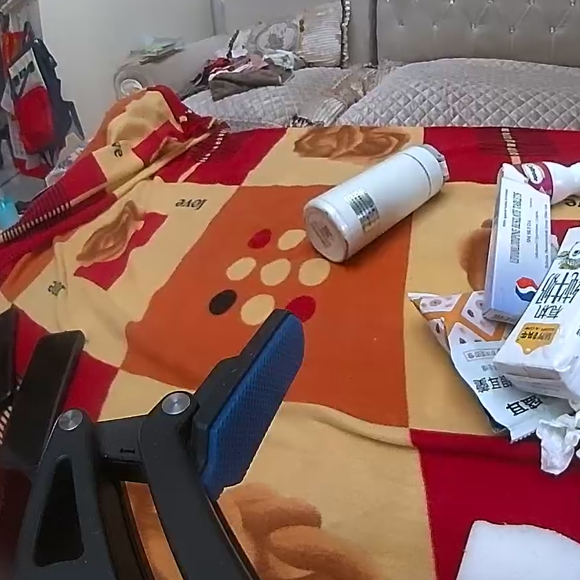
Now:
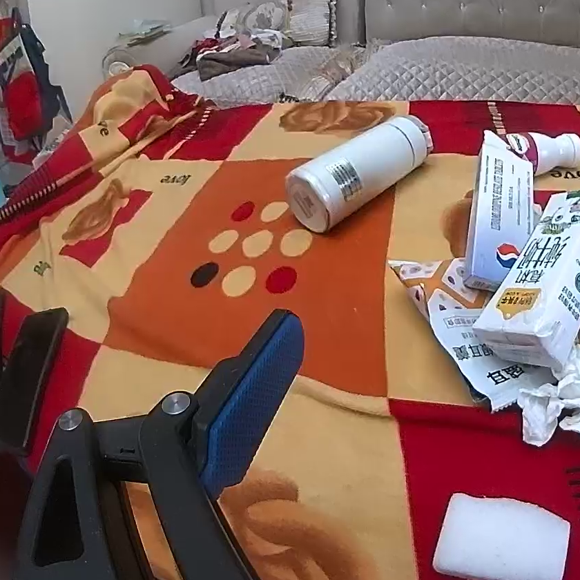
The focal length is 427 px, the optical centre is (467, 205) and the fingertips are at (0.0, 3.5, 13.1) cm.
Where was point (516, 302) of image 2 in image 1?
[535, 337]
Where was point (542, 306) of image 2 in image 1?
[561, 341]
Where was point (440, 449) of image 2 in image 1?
[461, 478]
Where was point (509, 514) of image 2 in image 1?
[528, 539]
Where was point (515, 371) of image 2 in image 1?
[533, 401]
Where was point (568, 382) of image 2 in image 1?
out of view
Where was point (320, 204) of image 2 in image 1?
[338, 234]
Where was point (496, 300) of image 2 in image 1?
[515, 335]
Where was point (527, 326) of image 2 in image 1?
[547, 361]
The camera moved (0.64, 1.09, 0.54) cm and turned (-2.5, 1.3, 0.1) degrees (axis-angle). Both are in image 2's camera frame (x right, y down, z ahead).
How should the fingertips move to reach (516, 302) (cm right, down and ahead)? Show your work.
Same point in image 1: (535, 337)
Lens distortion: too large to triangulate
Depth ≈ 22.9 cm
Right of the camera ≈ 2.7 cm
Down from the camera ≈ 5.4 cm
From the fingertips = (right, down, depth) - fingertips = (2.7, 5.4, 22.9) - (0.0, 3.5, 13.1) = (2.7, 1.9, 9.8) cm
Between the fingers? no
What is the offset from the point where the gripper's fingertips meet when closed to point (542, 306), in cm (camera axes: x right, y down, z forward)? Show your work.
Same point in image 1: (561, 341)
Lens distortion: too large to triangulate
Depth ≈ 21.5 cm
Right of the camera ≈ 3.9 cm
Down from the camera ≈ 5.3 cm
From the fingertips = (right, down, depth) - fingertips = (3.9, 5.3, 21.5) - (0.0, 3.5, 13.1) = (3.9, 1.8, 8.4) cm
Between the fingers? no
